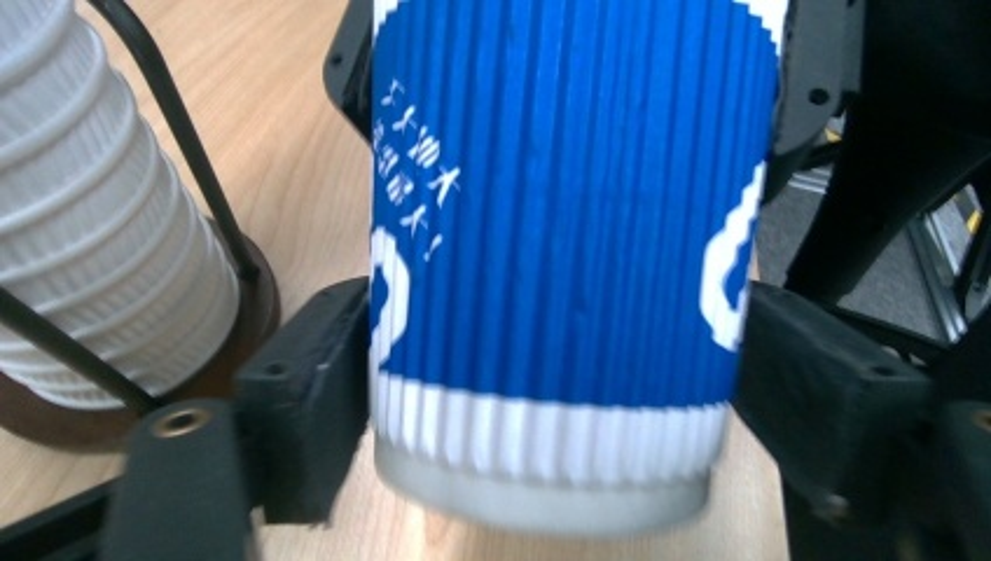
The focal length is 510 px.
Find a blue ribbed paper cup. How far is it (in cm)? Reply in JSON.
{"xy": [573, 111], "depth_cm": 5.8}
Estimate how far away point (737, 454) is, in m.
0.203
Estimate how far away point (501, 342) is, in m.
0.064
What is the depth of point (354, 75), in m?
0.101
